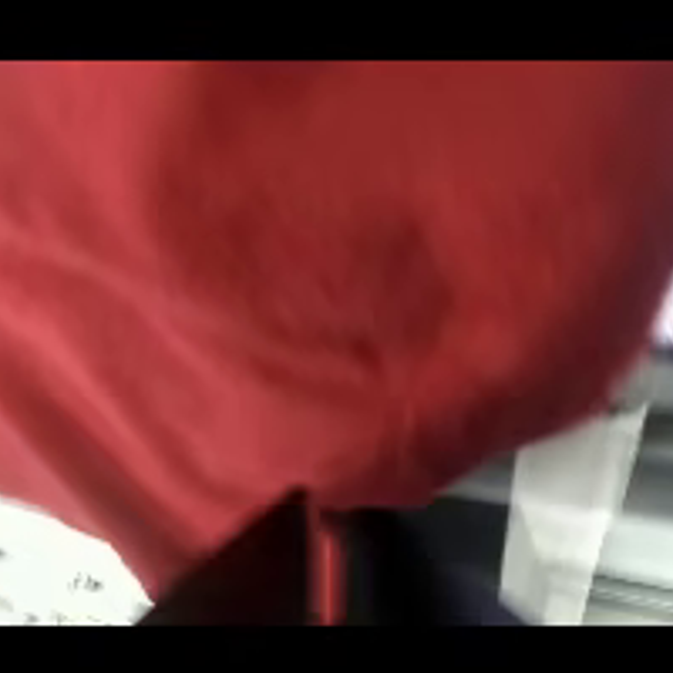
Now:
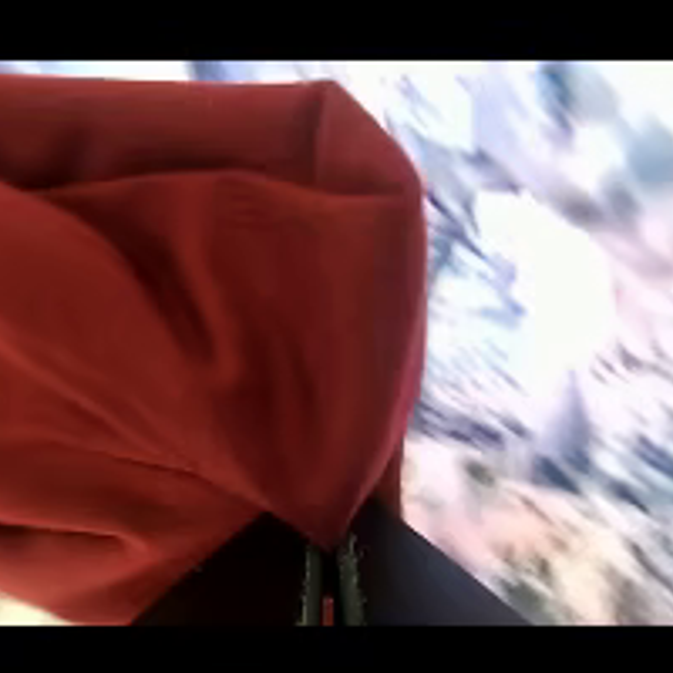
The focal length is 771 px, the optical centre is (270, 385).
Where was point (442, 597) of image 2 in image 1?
on the gripper
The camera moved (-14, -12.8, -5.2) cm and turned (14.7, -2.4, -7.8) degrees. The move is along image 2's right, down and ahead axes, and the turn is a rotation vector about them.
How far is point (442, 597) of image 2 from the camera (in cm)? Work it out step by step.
In image 1: it moves with the camera, so can't triangulate
Depth ~ 10.9 cm
